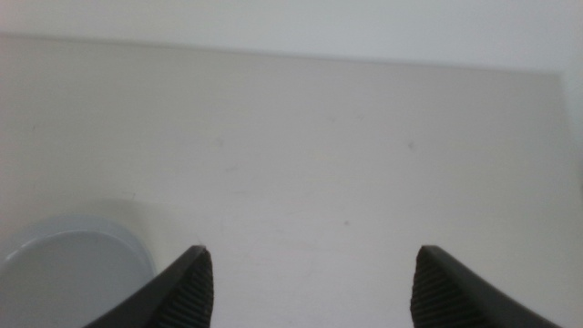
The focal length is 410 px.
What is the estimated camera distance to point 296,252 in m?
0.395

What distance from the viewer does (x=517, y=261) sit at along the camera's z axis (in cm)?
37.5

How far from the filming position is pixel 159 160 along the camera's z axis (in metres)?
0.467

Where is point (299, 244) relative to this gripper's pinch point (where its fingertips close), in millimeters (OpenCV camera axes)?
(6, 44, 280)

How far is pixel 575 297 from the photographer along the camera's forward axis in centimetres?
35.4

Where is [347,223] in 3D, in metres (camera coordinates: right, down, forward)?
(0.061, 0.057, 0.405)

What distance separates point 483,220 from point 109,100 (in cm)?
45.0

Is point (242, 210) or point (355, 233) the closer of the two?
point (355, 233)

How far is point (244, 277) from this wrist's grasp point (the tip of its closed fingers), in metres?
0.282

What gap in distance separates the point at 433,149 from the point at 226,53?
0.961 feet

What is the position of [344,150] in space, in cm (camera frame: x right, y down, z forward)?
(6.5, -1.7, 45.0)

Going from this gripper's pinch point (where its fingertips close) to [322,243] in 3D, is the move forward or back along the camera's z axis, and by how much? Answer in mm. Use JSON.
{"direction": "forward", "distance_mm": 278}

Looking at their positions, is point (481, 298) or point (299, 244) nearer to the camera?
point (481, 298)

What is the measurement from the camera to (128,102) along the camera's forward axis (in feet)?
1.696

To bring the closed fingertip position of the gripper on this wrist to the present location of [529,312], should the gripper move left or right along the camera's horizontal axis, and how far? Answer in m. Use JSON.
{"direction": "right", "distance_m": 0.041}

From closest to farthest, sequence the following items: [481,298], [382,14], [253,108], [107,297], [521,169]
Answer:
[481,298]
[107,297]
[521,169]
[382,14]
[253,108]

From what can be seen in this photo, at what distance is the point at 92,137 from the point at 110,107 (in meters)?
0.045

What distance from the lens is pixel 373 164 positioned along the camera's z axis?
1.434ft

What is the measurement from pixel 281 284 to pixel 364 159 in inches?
6.22

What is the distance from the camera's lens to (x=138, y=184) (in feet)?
1.483

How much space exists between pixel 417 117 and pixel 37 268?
0.428 metres

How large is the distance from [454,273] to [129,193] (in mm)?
408

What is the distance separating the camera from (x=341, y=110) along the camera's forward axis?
0.482m

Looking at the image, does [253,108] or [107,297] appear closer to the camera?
[107,297]

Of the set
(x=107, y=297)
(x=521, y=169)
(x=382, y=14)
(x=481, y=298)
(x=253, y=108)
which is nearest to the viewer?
(x=481, y=298)

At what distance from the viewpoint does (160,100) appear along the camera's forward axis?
51.5 cm

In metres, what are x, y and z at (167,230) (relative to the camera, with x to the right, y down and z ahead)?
(-0.120, 0.066, 0.419)
